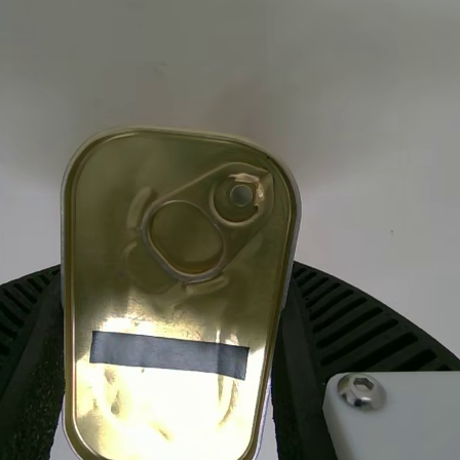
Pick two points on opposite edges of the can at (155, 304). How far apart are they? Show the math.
Actual span ≈ 5.2 cm
Edge pixels: (63, 294), (277, 319)
Span in the image = √((277 − 63)² + (319 − 294)²) = 215 px
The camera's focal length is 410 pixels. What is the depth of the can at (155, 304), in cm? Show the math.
Distance from the camera = focal length × actual span / span in the image = 410 × 5.2 / 215 = 9.9 cm
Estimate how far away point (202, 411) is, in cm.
10.2
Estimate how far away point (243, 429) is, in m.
0.103
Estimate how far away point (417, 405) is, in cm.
6.1
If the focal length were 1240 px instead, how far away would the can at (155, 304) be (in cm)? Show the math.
Distance from the camera = focal length × actual span / span in the image = 1240 × 5.2 / 215 = 30.0 cm
